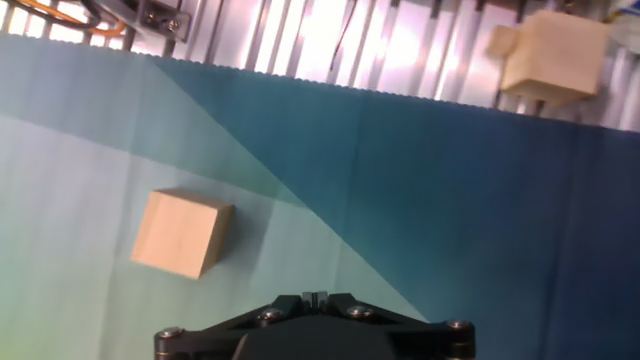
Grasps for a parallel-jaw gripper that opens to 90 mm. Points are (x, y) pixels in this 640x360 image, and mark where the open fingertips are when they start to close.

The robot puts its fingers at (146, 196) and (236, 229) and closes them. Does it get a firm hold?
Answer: Yes

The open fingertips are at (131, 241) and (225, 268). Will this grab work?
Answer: Yes

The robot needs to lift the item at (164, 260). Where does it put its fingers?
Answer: [[167, 177], [228, 254]]

